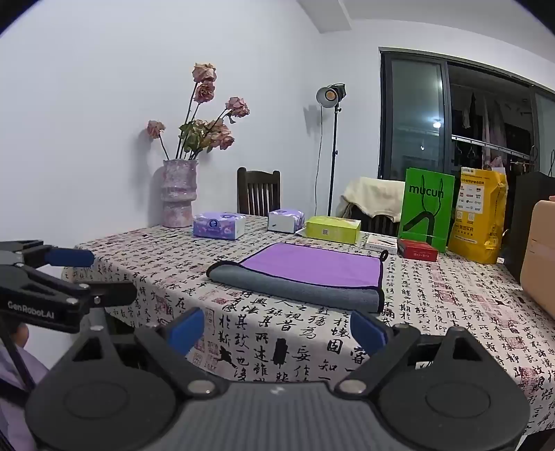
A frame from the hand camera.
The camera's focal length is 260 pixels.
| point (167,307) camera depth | 0.41 m |
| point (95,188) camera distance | 0.63 m |
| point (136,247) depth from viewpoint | 0.61 m |
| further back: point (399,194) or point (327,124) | point (327,124) |
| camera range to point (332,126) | 1.97 m |
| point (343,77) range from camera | 1.97 m |
